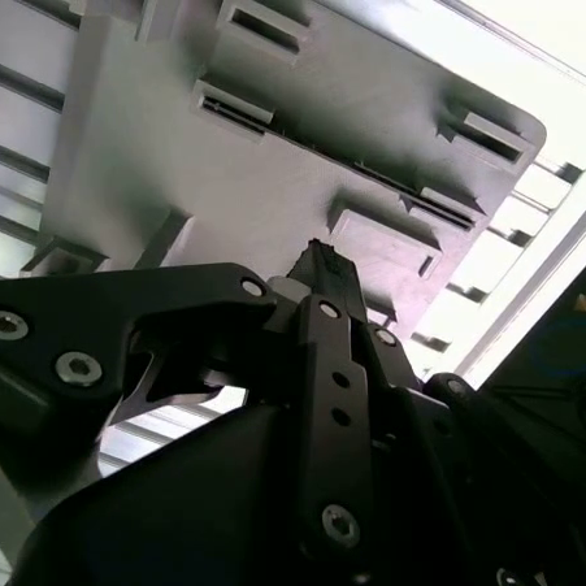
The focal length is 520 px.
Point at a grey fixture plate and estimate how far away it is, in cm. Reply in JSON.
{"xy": [237, 129], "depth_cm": 22.4}
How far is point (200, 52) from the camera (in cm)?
23.1
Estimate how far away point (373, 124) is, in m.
0.24
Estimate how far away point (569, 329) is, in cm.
119.2
